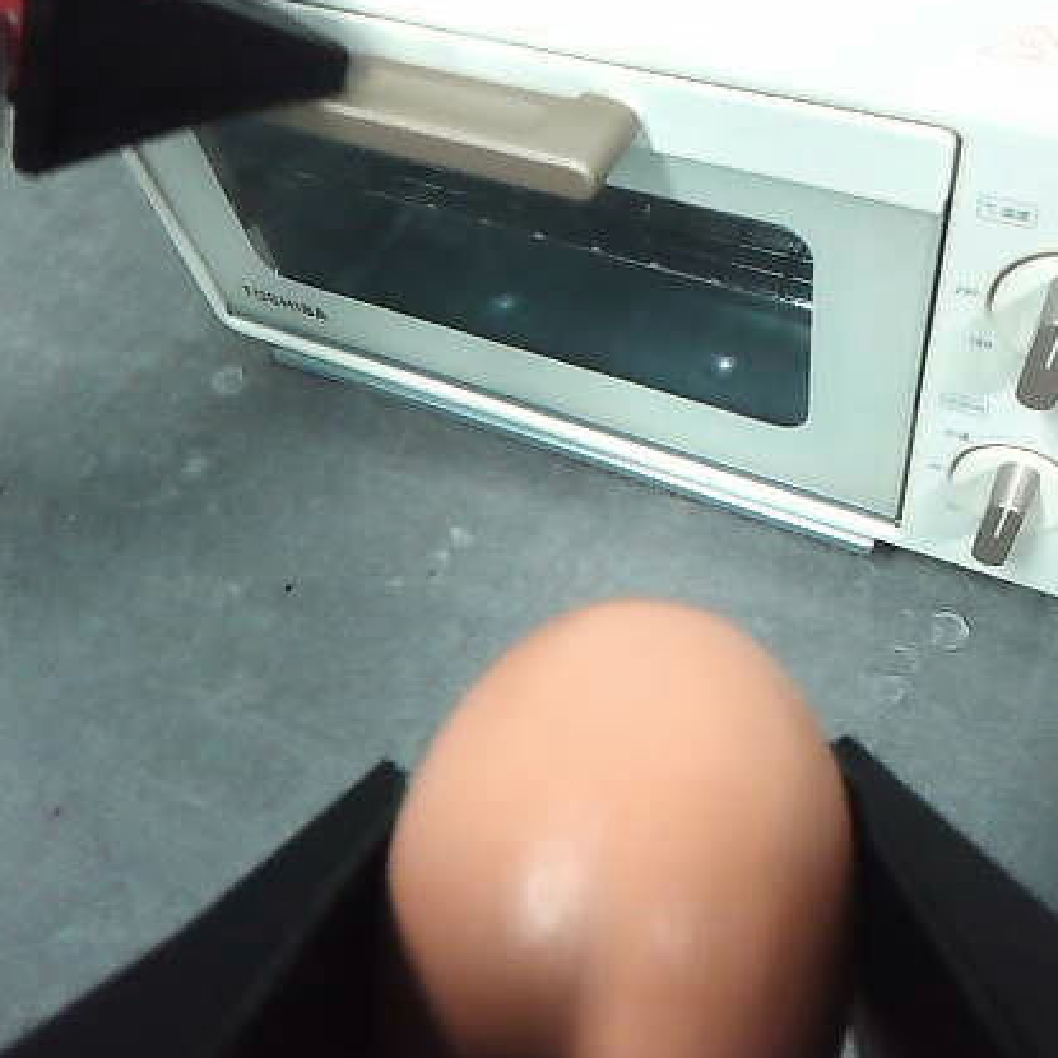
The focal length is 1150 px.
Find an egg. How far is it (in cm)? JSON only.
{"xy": [620, 870], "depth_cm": 8.9}
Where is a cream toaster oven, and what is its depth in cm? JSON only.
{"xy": [824, 220], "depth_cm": 29.7}
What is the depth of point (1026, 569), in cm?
37.3
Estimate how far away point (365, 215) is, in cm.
51.8
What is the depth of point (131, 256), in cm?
56.8
